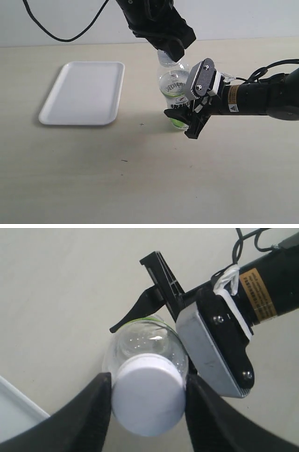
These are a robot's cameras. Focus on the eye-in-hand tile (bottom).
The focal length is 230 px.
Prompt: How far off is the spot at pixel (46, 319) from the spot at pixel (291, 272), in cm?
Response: 31.7 cm

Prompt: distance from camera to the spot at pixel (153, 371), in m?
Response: 0.109 m

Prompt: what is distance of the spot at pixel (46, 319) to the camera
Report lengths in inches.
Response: 13.8 in

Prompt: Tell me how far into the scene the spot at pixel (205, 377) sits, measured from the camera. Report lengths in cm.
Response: 17.4 cm

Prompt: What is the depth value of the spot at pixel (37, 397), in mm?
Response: 334 mm

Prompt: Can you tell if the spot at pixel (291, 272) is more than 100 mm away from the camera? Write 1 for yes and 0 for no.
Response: 1

